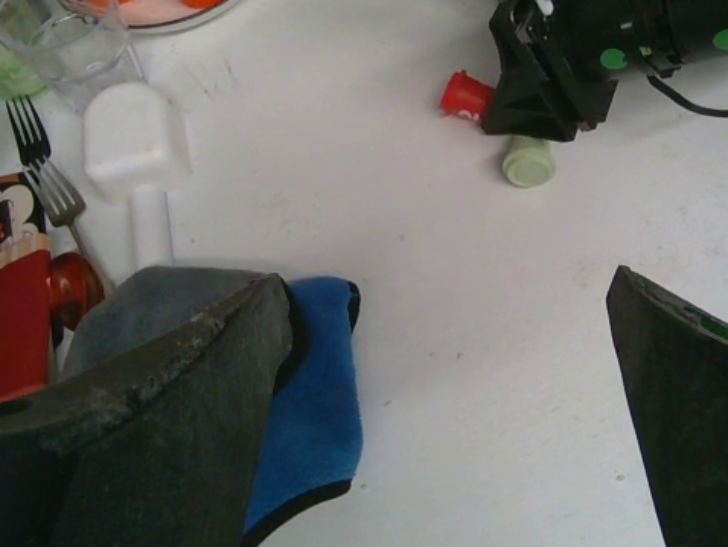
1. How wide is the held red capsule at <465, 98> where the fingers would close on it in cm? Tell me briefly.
The held red capsule at <465, 98>: about 3.4cm.
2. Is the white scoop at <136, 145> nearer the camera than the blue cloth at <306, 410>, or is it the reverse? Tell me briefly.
The blue cloth is nearer the lens.
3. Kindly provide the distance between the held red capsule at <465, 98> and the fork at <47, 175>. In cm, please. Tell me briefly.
They're about 32.5cm apart.
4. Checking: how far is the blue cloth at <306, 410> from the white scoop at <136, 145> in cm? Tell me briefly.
Just about 22.6cm.
